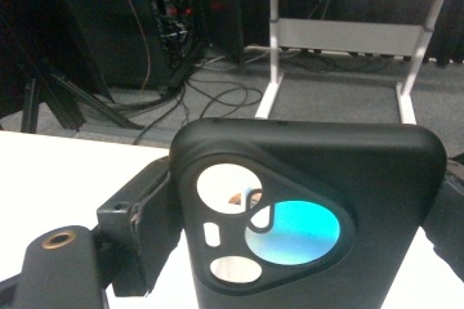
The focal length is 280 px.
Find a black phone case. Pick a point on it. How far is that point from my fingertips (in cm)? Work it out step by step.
Where the fingertips would meet: at (293, 170), depth ≈ 11.2 cm
Black phone case: at (308, 218), depth ≈ 8.3 cm
Forward = object depth - fingertip depth = 8.3 - 11.2 = -2.9 cm
Right of the fingertips ≈ 0.2 cm
Down from the fingertips ≈ 1.2 cm
Total distance = √(forward² + right² + down²) = √((-2.9)² + 0.2² + 1.2²) = 3.1 cm
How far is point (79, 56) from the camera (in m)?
1.261
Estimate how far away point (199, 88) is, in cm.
170.8
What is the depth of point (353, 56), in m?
1.967
